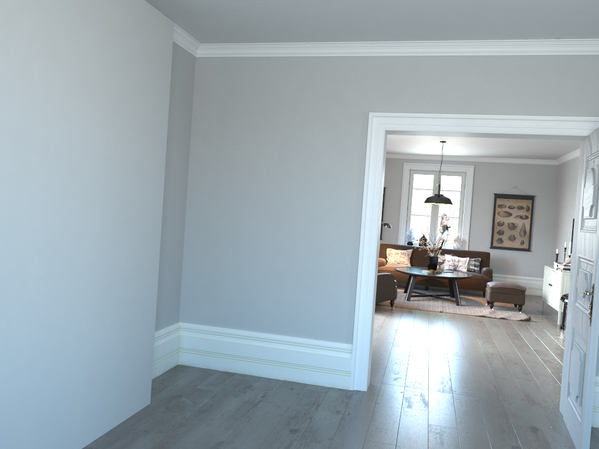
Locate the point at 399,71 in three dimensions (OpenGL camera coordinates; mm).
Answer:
(783, 1173, -4051)

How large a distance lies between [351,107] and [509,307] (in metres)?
5.97

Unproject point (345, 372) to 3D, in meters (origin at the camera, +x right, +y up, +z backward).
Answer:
(0.36, -1.20, -4.12)

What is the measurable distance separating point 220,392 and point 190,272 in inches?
43.3

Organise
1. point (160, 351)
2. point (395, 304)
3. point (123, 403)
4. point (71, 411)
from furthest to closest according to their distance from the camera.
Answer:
point (395, 304), point (160, 351), point (123, 403), point (71, 411)

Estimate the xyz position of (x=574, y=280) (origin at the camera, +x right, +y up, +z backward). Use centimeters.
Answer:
(201, -43, -379)

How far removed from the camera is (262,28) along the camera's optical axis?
3.89m

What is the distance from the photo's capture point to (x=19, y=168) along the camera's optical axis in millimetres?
2291

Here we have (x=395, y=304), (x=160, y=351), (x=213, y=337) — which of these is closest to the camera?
(x=160, y=351)

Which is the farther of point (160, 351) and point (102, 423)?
point (160, 351)

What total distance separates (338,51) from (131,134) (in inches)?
73.4

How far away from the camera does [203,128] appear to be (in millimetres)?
4453

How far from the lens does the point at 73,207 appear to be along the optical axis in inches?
105

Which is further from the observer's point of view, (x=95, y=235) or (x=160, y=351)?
(x=160, y=351)

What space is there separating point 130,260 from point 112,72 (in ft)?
3.66

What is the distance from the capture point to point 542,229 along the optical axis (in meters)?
10.5

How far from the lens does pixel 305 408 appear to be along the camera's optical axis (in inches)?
144

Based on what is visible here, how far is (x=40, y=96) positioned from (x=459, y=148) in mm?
8343

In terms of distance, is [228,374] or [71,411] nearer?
[71,411]

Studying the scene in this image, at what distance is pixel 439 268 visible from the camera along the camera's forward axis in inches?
399

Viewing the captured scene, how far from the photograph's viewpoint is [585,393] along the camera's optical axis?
124 inches

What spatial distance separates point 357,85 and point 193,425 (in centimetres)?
276

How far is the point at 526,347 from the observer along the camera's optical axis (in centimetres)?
595
